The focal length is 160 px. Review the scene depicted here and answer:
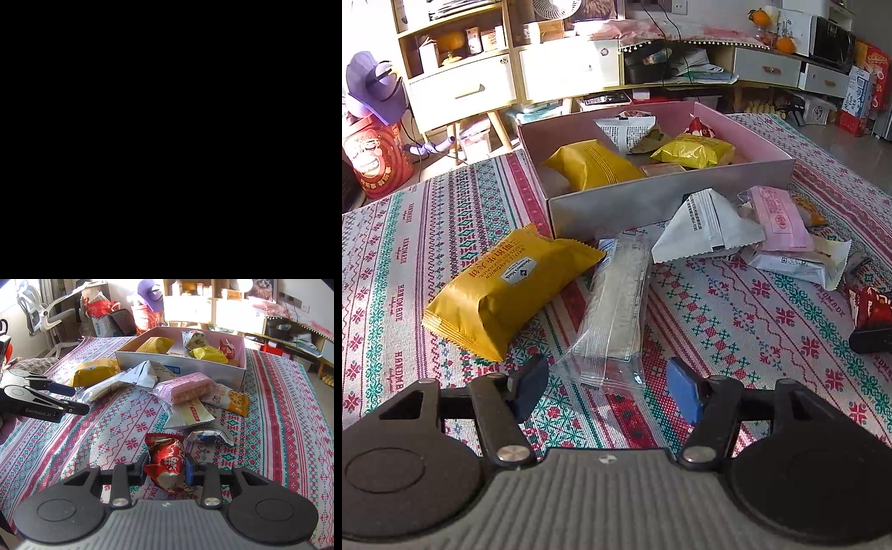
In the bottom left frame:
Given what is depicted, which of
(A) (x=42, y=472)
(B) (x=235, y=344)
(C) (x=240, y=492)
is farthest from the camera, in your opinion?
(B) (x=235, y=344)

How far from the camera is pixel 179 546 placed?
0.04 m

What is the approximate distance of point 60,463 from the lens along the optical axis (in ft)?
0.59

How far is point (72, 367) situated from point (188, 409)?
1.245 ft

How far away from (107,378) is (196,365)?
173 millimetres

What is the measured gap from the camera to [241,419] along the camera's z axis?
0.20 metres

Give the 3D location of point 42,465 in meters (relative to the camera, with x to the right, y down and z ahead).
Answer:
(-0.192, 0.069, 0.177)

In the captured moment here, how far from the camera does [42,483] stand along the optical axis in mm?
156

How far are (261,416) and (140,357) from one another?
235 mm

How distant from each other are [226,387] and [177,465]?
0.17 metres

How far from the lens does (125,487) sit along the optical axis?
67 mm

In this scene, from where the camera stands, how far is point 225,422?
0.663 feet

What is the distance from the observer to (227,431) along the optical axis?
0.601ft

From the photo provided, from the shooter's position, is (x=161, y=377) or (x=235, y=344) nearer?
(x=161, y=377)

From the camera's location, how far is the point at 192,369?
9.85 inches

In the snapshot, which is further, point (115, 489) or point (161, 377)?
point (161, 377)

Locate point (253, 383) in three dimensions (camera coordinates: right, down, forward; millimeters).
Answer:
(169, -72, 260)

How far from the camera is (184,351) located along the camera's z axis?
0.36m

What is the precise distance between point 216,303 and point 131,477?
1207mm

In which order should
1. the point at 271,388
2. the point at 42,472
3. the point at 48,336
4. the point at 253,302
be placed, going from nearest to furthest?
the point at 42,472 → the point at 271,388 → the point at 253,302 → the point at 48,336

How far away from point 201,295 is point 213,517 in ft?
4.54

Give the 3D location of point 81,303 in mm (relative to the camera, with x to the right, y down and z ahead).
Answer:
(-910, -1261, 1124)

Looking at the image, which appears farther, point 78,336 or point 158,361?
point 78,336
